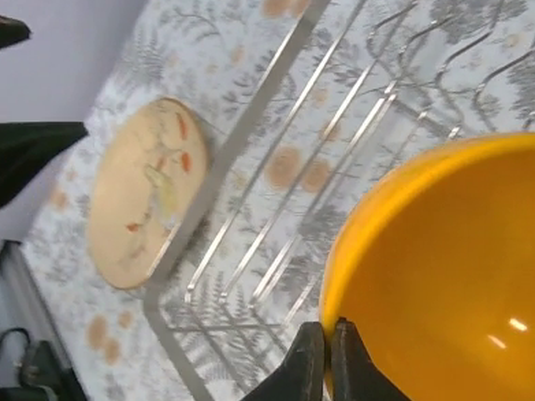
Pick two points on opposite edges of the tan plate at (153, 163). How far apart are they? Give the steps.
True size ≈ 19.6 cm
Opposite edges: (96, 266), (187, 110)
Size in pixels = √((187 - 96)² + (266 - 110)²) = 181 px
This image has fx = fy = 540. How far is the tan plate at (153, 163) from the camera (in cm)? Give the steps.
Depth = focal length · true size / size in pixels = 540 · 19.6 / 181 = 58.5 cm
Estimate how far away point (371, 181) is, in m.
0.412
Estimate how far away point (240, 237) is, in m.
0.489
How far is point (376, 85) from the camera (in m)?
0.427
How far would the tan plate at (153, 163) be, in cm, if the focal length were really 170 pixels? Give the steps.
Depth = focal length · true size / size in pixels = 170 · 19.6 / 181 = 18.4 cm
